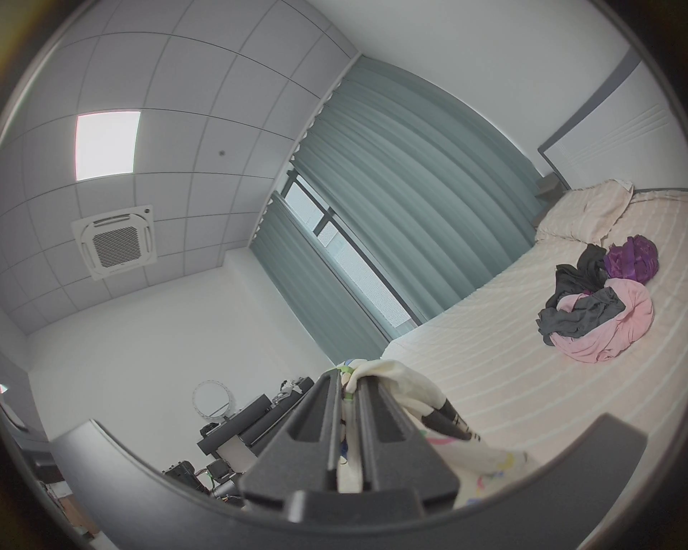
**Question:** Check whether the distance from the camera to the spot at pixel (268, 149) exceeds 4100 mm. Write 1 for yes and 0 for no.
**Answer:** 0

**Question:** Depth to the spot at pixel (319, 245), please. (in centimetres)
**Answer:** 232.0 cm

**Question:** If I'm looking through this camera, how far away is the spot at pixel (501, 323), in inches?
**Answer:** 26.7 in

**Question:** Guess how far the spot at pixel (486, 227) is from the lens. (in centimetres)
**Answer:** 130.4 cm

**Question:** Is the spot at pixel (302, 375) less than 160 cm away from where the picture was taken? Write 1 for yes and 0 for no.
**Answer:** 0

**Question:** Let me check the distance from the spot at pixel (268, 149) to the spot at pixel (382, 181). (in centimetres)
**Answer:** 144.5 cm

